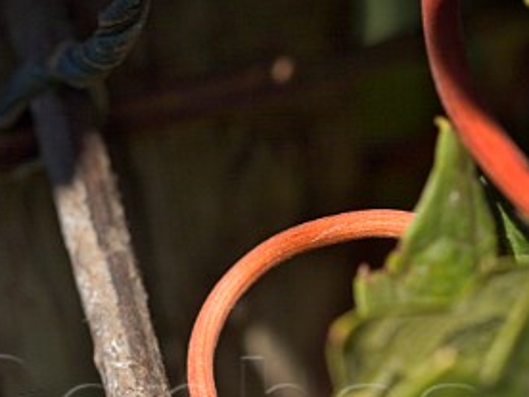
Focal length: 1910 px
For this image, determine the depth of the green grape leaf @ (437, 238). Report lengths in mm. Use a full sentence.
The depth of the green grape leaf @ (437, 238) is 128 mm.

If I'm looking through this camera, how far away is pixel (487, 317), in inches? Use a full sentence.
From where the picture was taken, pixel (487, 317) is about 4.7 in away.

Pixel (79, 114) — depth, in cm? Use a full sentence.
Relative to the camera, pixel (79, 114) sits at a depth of 18.9 cm.

